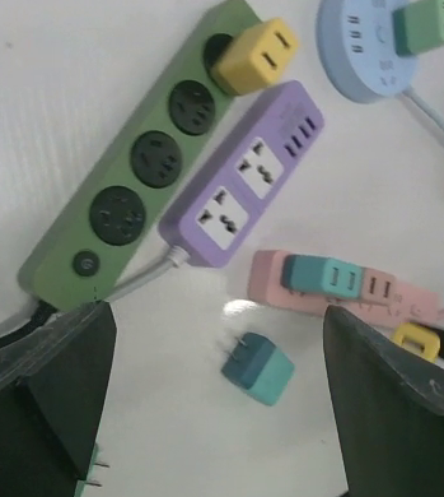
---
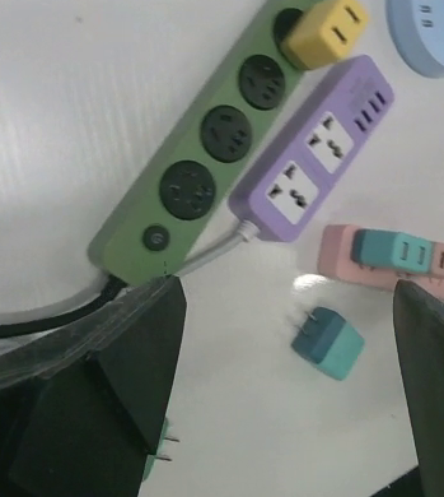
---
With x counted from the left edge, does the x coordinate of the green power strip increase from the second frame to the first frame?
No.
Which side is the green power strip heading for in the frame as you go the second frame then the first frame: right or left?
Left.
